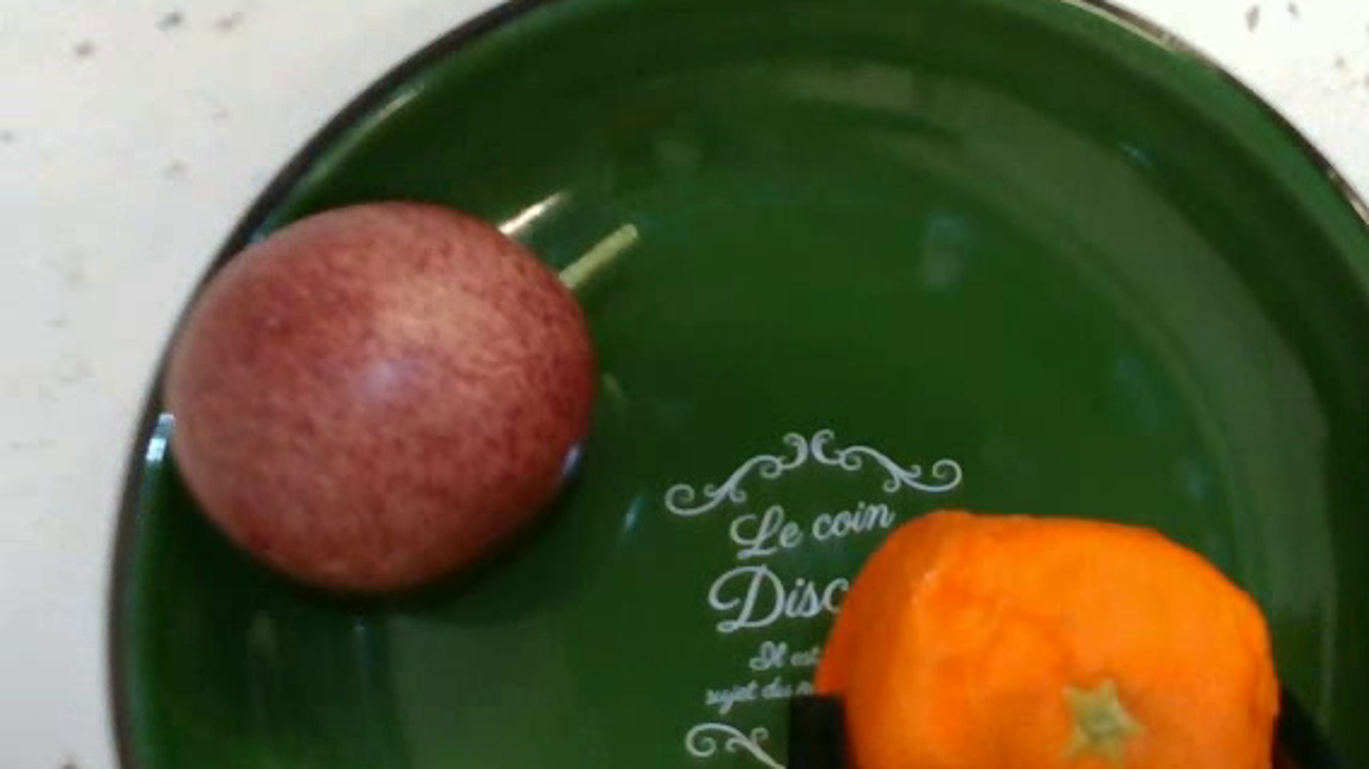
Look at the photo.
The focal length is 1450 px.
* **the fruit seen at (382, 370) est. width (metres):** 0.065
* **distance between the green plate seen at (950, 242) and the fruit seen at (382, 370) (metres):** 0.111
